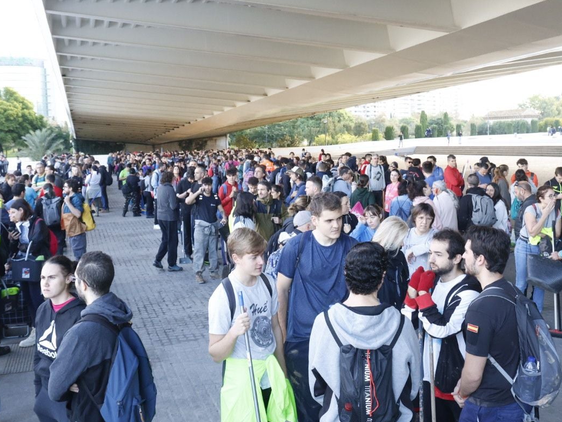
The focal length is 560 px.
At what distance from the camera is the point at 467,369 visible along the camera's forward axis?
3.15 meters

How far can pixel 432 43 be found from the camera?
562 inches

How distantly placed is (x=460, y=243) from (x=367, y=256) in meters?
1.46

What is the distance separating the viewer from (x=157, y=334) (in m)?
7.01

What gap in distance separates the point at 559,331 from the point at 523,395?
13.7 feet

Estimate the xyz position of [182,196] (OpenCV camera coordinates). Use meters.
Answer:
(-1.89, -0.29, 10.65)

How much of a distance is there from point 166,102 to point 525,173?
22982 mm

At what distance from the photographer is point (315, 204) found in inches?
151

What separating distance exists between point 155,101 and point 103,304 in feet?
97.4

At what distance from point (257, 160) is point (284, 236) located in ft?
47.4

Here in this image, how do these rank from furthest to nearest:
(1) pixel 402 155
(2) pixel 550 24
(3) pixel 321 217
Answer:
(1) pixel 402 155
(2) pixel 550 24
(3) pixel 321 217

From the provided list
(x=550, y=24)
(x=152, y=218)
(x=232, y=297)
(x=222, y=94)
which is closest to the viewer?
(x=232, y=297)

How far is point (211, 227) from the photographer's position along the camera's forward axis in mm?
9513

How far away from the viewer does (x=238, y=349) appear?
3221 mm

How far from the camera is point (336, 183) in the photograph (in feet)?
35.5

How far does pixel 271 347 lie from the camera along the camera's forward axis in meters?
3.36

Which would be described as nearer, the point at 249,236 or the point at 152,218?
the point at 249,236

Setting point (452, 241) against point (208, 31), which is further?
point (208, 31)

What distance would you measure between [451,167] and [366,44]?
5.06 metres

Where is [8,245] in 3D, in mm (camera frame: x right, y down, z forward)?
(-3426, 433, 6887)

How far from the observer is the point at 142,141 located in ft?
237

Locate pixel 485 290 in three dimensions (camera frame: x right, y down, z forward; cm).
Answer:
(112, 43, 318)

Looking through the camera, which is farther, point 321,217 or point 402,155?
point 402,155
